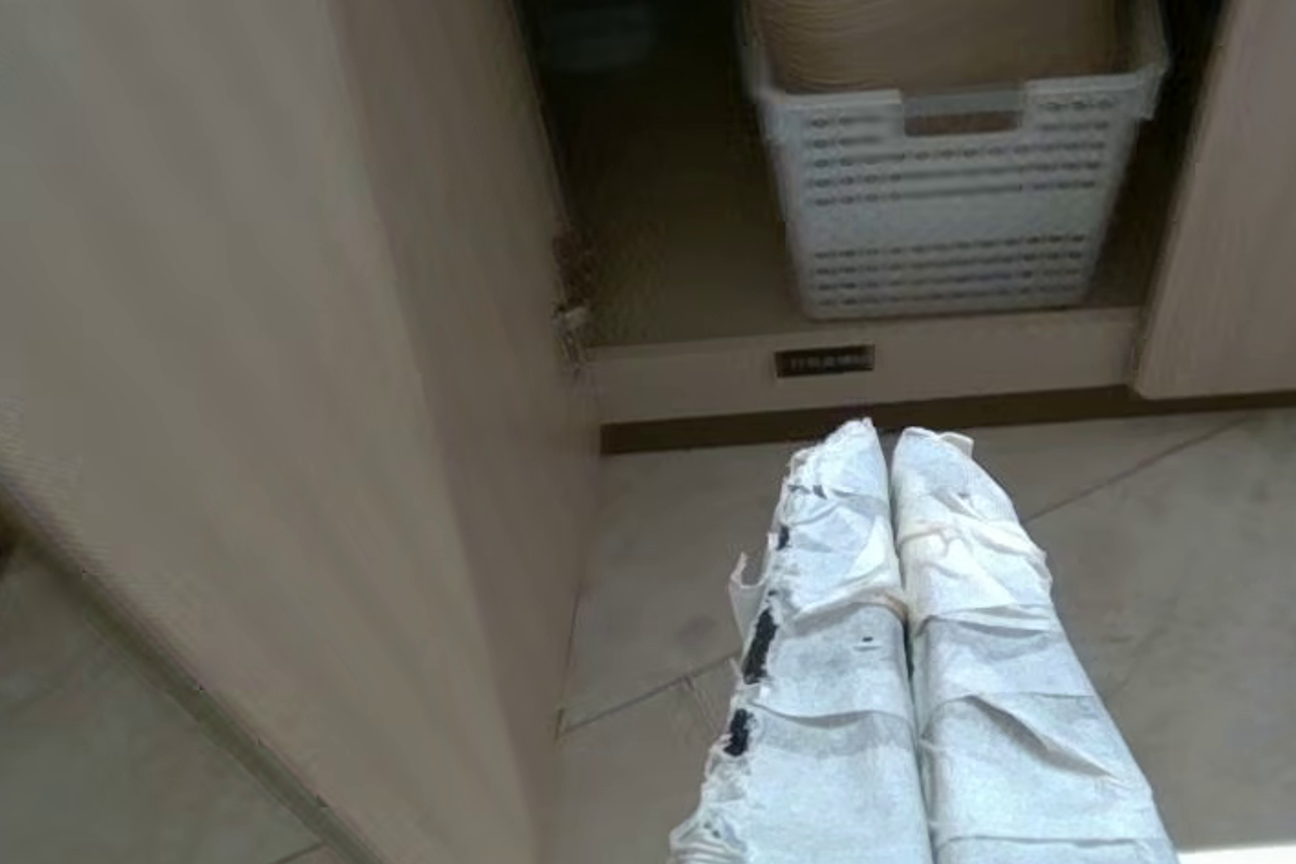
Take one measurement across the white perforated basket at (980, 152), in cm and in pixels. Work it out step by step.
Physical size ≈ 23.7 cm
Endpoints: (777, 182), (1136, 130)
Size in the image = sqrt((1136 - 777)^2 + (182 - 130)^2) = 363 px
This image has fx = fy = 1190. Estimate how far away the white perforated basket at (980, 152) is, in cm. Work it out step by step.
Depth = focal length * physical size / size in the image = 1190 * 23.7 / 363 = 77.7 cm
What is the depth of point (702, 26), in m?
1.141
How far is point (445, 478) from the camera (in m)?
0.577
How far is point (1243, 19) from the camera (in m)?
0.629
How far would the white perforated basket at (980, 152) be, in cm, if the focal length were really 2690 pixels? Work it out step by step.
Depth = focal length * physical size / size in the image = 2690 * 23.7 / 363 = 175.6 cm
